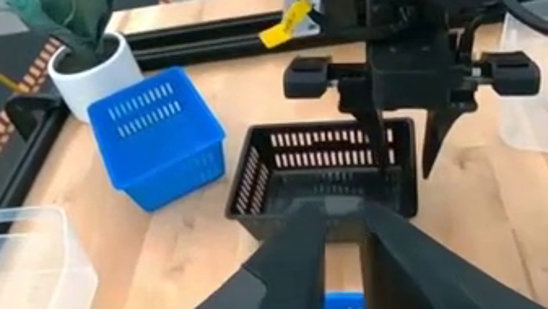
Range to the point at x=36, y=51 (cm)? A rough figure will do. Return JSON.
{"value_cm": 261}
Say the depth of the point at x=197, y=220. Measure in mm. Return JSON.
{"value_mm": 508}
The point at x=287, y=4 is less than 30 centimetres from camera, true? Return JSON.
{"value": false}
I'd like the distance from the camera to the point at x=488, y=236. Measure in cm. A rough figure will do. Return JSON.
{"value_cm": 43}
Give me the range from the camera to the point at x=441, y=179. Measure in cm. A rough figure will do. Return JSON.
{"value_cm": 48}
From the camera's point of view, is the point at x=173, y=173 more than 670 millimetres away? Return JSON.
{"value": false}
